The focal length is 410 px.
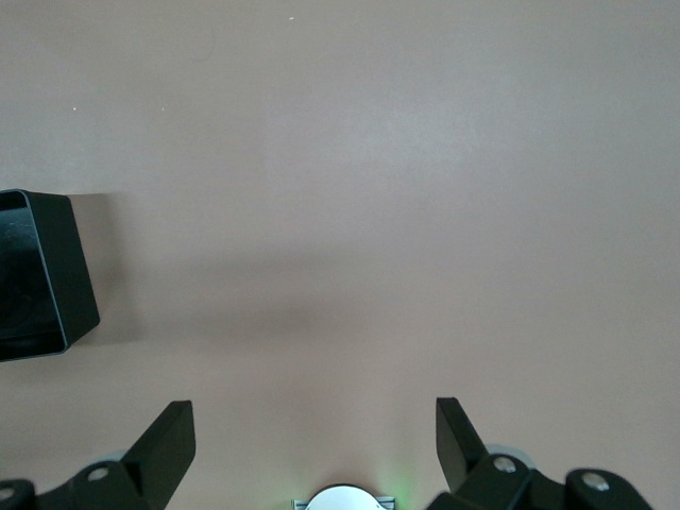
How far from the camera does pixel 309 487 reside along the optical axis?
2.448 ft

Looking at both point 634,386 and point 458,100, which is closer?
point 458,100

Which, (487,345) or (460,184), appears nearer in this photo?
(460,184)

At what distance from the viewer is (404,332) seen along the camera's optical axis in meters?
0.69

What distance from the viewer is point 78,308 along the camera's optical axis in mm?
630

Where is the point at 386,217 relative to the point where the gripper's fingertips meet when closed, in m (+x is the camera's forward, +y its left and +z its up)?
(0.497, -0.080, 0.123)

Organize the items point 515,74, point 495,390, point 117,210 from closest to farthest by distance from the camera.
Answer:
point 515,74, point 117,210, point 495,390

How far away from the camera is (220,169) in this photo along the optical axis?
2.132 ft

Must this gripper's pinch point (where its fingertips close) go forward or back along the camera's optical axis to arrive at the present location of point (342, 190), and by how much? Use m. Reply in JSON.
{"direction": "forward", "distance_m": 0.490}

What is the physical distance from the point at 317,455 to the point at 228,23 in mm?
728

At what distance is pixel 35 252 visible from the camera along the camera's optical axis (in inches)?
26.26

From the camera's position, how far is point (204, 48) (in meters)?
0.62

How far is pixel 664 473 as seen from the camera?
2.396ft

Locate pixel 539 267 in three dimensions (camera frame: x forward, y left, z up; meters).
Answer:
(0.670, -0.322, -0.017)

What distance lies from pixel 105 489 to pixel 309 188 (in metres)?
0.58

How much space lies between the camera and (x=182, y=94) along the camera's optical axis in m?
0.63

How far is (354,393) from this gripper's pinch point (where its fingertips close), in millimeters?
578

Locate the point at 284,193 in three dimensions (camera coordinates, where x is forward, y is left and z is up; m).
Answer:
(0.656, 0.093, 0.100)

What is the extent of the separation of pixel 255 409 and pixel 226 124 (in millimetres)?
482

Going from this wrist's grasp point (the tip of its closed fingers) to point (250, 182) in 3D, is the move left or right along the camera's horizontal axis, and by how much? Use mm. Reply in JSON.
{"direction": "left", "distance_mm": 136}

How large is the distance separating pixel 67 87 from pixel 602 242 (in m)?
0.88

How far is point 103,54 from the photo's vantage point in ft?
2.04

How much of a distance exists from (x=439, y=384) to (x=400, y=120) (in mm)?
443

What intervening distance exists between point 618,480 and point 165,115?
0.69 metres

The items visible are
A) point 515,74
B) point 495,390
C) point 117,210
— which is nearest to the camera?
point 515,74

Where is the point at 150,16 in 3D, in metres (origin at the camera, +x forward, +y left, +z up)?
(0.612, 0.289, 0.361)
